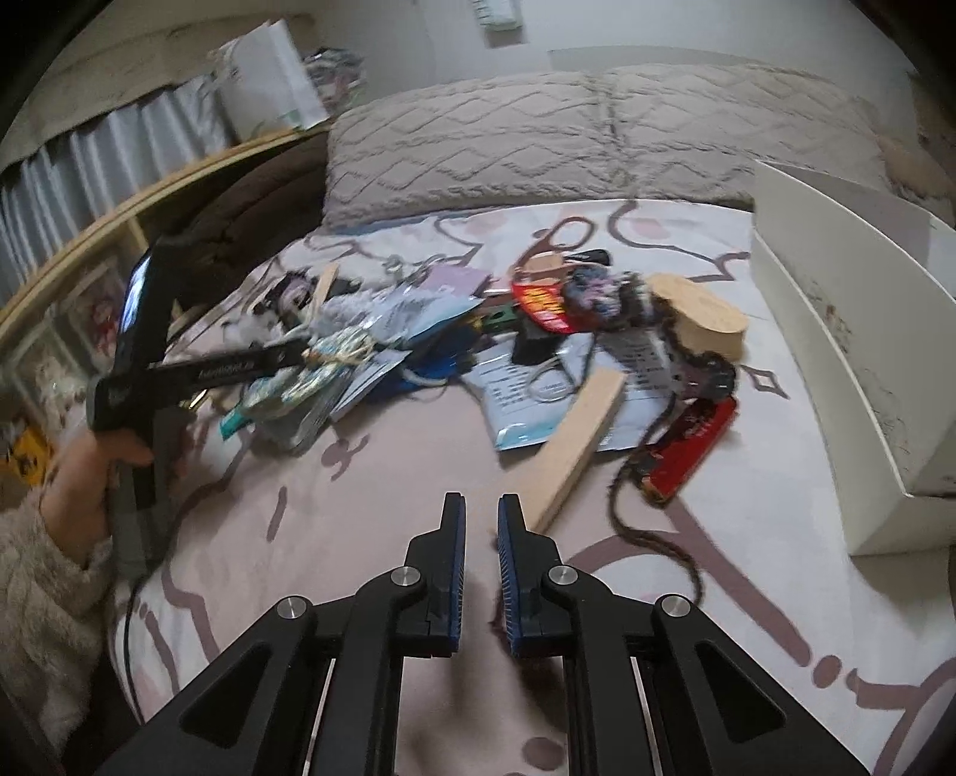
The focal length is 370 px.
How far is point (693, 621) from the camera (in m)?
0.058
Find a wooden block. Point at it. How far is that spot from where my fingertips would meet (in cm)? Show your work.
Where the fingertips would meet: pixel (484, 513), depth ≈ 12.9 cm
Wooden block: pixel (542, 486), depth ≈ 14.6 cm
Ahead = object depth - fingertip depth = 14.6 - 12.9 = 1.7 cm
Right of the fingertips ≈ 2.4 cm
Down from the fingertips ≈ -0.7 cm
Total distance = √(ahead² + right² + down²) = √(1.7² + 2.4² + (-0.7)²) = 3.0 cm
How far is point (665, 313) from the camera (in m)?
0.151
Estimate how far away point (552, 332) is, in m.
0.218
